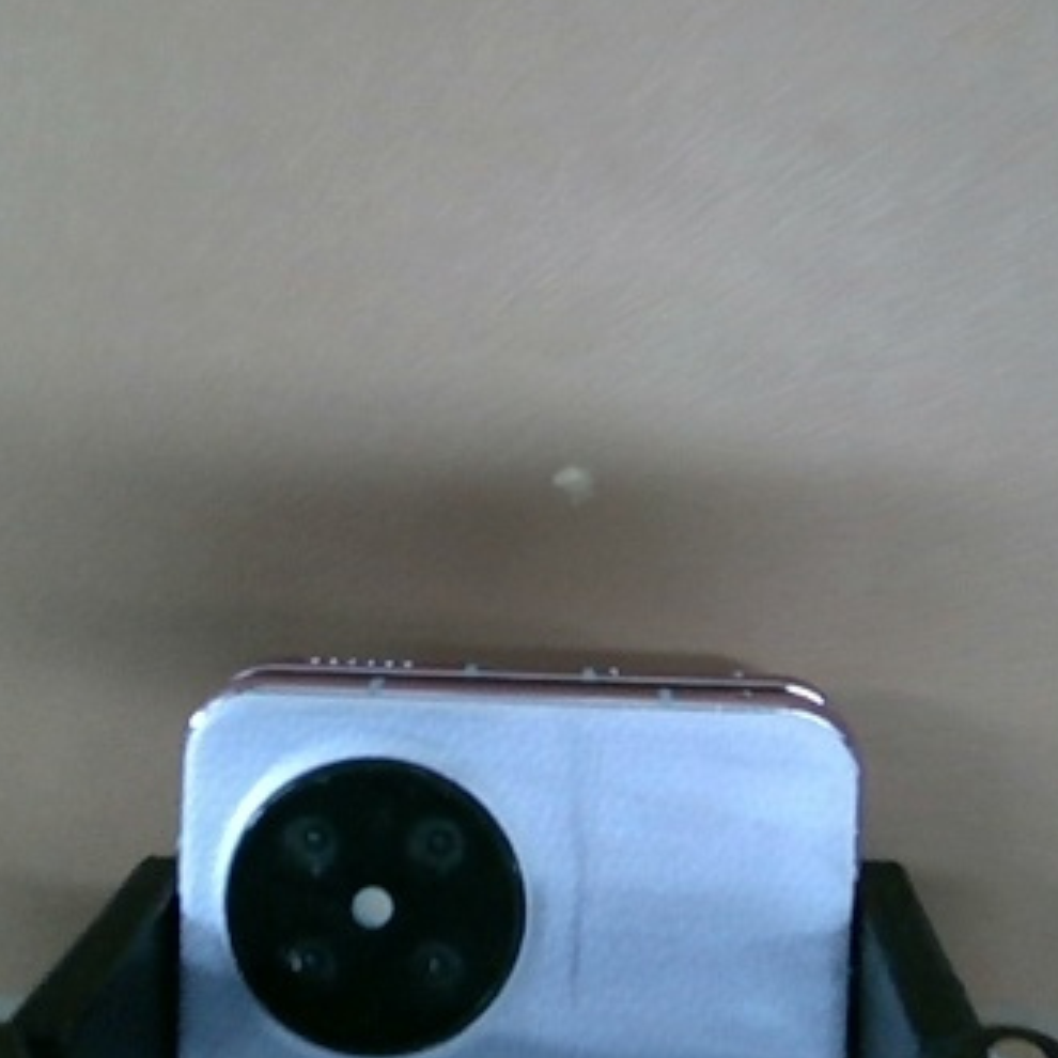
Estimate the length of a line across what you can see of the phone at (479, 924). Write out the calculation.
Real span: about 7.0 cm
Edge pixels: (181, 924), (851, 924)
Span in the image = 851 - 181 = 670 px
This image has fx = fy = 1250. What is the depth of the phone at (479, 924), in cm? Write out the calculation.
Depth = focal length * real span / span in the image = 1250 * 7.0 / 670 = 13.1 cm
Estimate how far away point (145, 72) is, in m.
0.163
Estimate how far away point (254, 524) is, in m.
0.165
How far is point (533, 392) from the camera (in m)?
0.164
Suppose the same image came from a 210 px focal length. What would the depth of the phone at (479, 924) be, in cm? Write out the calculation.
Depth = focal length * real span / span in the image = 210 * 7.0 / 670 = 2.2 cm
